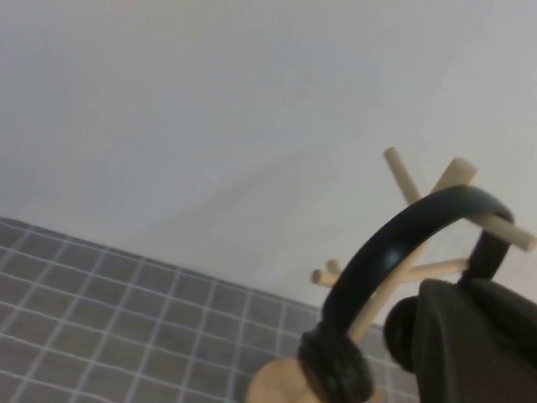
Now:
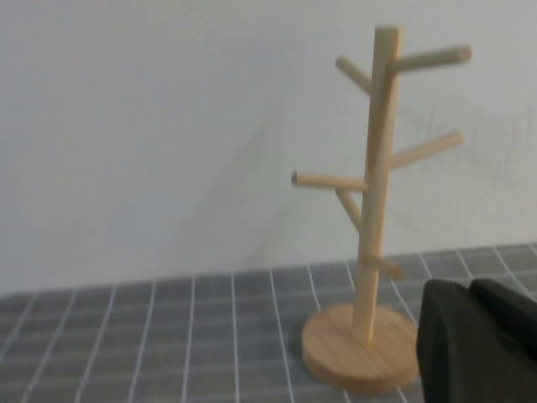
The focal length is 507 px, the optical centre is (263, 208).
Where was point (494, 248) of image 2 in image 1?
hidden
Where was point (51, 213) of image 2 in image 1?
[74, 164]
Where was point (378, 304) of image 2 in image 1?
hidden
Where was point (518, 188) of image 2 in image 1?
hidden
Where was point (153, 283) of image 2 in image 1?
[141, 262]
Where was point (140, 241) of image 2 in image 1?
[144, 219]
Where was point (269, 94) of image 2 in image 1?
[317, 149]
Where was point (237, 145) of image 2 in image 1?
[268, 178]
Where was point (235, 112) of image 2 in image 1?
[279, 151]
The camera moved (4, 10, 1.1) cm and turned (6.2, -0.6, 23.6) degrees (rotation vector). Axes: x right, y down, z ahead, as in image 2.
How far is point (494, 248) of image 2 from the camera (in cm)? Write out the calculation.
Match in image 1: hidden, so can't triangulate
Estimated depth ≈ 67.4 cm
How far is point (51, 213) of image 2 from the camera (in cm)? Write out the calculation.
Match in image 1: (74, 164)
Lens distortion: small
Corrected for the turn = (74, 164) rotated by (-6.2, 0.6, -23.6) degrees = (88, 296)
Shift in y = 296 − 213 = 83 px
Pixels from centre = 296 − 208 = 88 px
Depth = (focal length × move down − pixels from centre × move ahead) ÷ shift = (507 × 10 − 88 × 1.1) ÷ 83 = (5070 − 96.8) ÷ 83 = 4973.2 ÷ 83 = 59.9 cm
